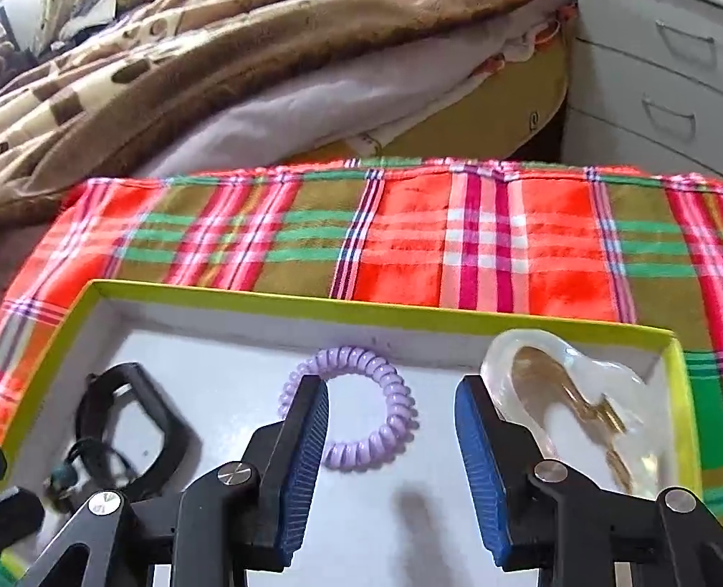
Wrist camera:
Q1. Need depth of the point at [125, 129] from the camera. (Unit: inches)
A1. 16.1 inches

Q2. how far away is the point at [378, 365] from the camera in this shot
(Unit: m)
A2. 0.177 metres

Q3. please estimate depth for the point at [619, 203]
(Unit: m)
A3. 0.217 metres

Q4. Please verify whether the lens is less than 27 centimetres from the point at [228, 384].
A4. Yes

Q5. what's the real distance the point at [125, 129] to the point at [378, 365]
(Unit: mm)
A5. 408 millimetres

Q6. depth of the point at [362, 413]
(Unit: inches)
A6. 6.7 inches

